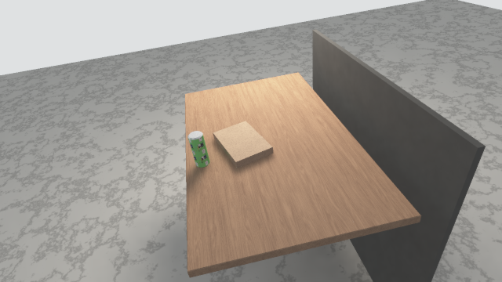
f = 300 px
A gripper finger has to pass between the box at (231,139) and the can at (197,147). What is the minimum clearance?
2.7 inches
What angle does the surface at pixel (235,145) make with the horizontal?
0°
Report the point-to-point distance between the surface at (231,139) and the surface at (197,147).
6.9 inches
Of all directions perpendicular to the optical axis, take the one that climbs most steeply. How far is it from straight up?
35°
